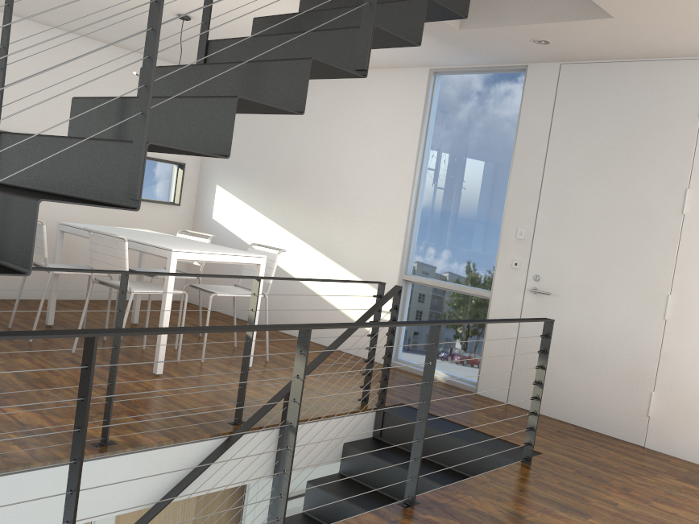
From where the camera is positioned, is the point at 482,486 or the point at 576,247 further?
the point at 576,247

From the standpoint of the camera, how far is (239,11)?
440 cm

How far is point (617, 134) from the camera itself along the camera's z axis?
165 inches

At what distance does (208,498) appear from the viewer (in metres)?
4.38

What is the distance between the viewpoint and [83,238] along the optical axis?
6170 mm

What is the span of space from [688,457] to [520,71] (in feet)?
8.47

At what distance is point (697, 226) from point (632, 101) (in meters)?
0.83

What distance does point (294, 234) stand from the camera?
6.00 m

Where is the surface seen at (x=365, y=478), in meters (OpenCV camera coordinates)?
(0.08, 1.14, 3.77)

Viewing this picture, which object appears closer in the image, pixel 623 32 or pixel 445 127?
pixel 623 32

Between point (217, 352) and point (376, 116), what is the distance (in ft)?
6.98

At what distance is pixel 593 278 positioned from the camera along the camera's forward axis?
4.25m

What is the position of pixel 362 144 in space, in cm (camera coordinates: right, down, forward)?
(10, -91, 554)

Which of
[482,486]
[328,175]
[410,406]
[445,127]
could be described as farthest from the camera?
[328,175]

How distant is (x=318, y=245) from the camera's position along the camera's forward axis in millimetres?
5809

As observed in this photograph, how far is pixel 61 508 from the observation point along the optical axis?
272 cm

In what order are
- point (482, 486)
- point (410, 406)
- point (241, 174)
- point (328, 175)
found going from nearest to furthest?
point (482, 486) < point (410, 406) < point (328, 175) < point (241, 174)

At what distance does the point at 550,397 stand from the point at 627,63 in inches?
81.0

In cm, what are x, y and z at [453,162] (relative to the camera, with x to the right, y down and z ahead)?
(74, -70, 505)

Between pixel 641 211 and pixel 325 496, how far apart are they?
7.79 ft

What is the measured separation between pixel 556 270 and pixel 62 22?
408cm

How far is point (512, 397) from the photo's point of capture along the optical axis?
4571mm

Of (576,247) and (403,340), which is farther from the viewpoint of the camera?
(403,340)
